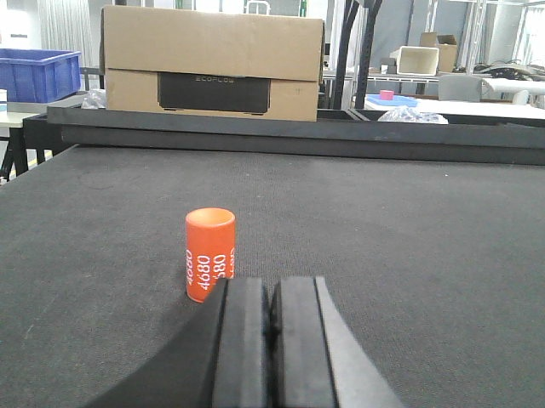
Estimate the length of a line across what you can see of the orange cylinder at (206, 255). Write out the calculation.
Real span: about 4.4 cm
Endpoints: (186, 255), (234, 255)
Span in the image = 234 - 186 = 48 px
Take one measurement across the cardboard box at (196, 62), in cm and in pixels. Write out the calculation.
Real span: about 46.3 cm
Endpoints: (101, 57), (322, 69)
Span in the image = sqrt((322 - 101)^2 + (69 - 57)^2) = 221 px
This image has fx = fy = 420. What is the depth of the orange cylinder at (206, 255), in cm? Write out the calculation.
Depth = focal length * real span / span in the image = 420 * 4.4 / 48 = 38.5 cm
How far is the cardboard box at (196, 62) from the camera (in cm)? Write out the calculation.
Depth = focal length * real span / span in the image = 420 * 46.3 / 221 = 88.0 cm
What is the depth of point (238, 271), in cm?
43.9
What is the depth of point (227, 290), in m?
0.102
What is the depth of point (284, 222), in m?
0.571
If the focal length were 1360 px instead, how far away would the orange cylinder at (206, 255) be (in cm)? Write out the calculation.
Depth = focal length * real span / span in the image = 1360 * 4.4 / 48 = 124.7 cm
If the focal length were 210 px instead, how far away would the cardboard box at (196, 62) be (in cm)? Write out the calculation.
Depth = focal length * real span / span in the image = 210 * 46.3 / 221 = 44.0 cm
